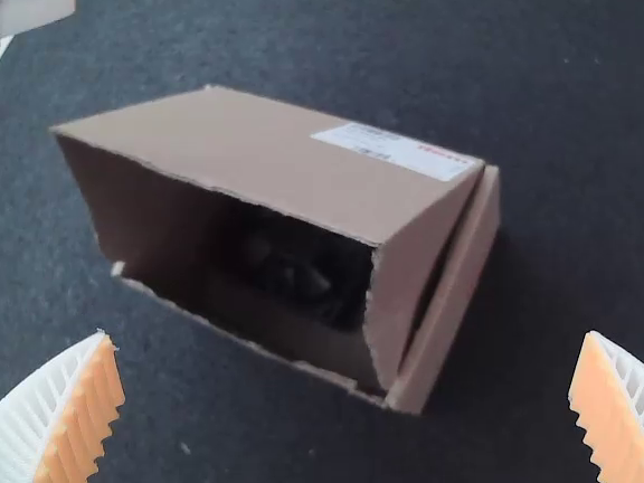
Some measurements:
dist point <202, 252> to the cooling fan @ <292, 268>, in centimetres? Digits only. 6.2
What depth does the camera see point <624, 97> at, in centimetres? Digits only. 36.8
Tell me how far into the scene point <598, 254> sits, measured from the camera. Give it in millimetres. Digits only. 342
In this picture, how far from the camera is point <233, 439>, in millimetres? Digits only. 370
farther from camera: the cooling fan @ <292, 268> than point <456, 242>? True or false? true
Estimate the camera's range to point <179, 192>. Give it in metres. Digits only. 0.344
